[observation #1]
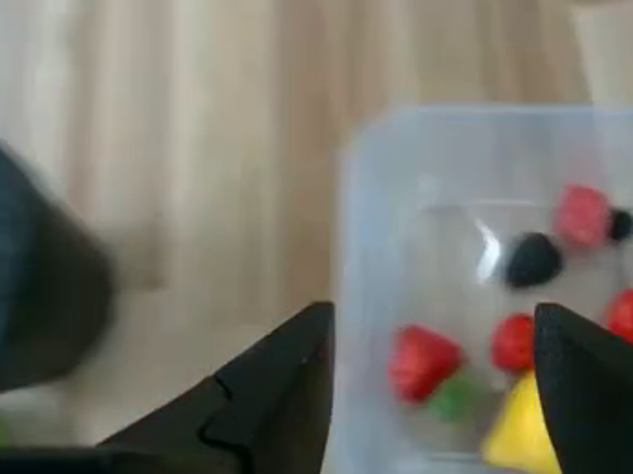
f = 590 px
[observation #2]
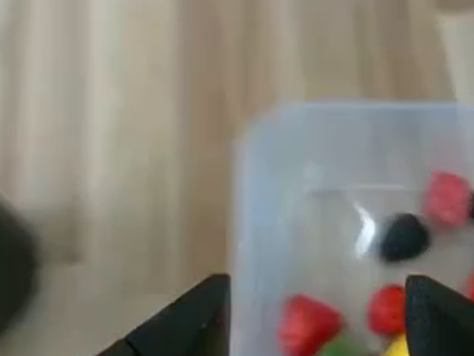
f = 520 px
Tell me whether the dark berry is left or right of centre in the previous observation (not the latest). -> right
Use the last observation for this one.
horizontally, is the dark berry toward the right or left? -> right
